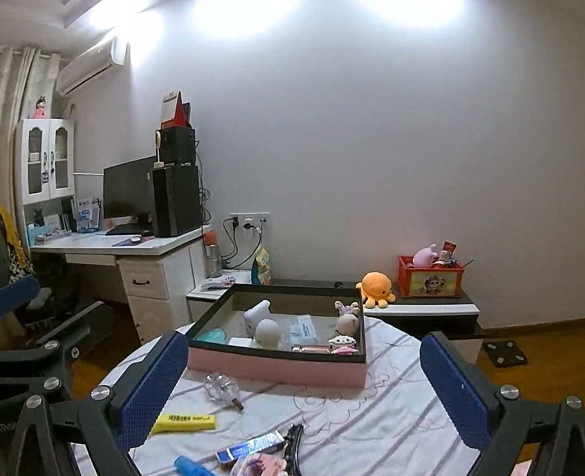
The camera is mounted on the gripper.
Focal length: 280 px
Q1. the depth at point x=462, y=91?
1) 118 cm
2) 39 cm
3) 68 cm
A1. 1

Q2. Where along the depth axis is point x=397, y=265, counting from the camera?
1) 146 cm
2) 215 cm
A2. 1

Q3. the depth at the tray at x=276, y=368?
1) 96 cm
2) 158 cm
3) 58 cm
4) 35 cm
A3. 4

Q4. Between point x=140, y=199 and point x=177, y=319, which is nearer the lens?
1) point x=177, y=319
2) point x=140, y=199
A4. 1

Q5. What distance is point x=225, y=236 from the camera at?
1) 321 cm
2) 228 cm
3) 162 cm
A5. 3

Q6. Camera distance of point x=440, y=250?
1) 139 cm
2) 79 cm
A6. 1

